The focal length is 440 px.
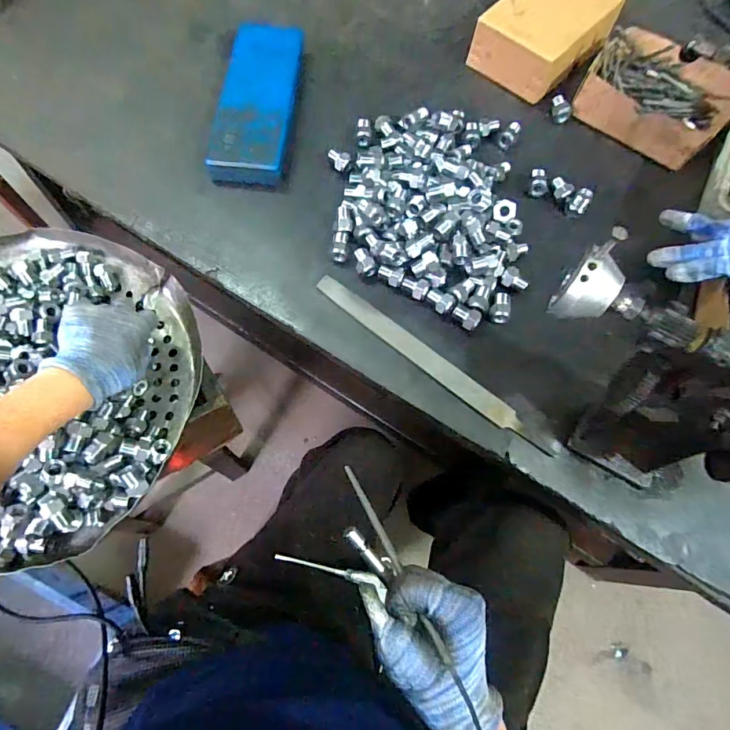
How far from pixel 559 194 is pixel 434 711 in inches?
21.71

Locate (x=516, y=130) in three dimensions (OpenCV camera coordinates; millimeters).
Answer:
(190, -301, 602)

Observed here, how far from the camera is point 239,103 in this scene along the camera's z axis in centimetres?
55.1

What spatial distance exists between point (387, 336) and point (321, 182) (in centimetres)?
21.6

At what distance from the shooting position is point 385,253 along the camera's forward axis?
485mm

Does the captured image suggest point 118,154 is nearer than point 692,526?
No

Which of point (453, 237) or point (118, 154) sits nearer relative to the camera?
point (453, 237)

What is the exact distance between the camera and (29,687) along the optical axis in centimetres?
79.0

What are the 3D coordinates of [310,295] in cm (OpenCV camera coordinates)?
(-6.4, -7.8, 49.8)

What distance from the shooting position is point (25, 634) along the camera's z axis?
0.788m

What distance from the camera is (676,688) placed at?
925mm

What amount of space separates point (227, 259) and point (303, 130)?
8.21 inches

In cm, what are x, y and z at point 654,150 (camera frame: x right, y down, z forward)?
(36.2, -27.0, 60.7)

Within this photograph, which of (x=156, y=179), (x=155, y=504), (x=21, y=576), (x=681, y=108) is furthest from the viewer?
(x=155, y=504)

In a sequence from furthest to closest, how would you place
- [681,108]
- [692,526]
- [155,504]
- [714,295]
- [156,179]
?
[155,504] > [681,108] > [156,179] > [714,295] > [692,526]

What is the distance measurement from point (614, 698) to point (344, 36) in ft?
4.266

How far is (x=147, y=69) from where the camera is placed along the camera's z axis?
1.985ft

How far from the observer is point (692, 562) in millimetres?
436

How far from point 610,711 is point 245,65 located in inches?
51.89

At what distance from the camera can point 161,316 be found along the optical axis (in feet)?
1.721

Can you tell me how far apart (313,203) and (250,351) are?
573 millimetres

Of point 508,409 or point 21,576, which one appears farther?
point 21,576

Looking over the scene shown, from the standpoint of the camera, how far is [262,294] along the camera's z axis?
0.497 m
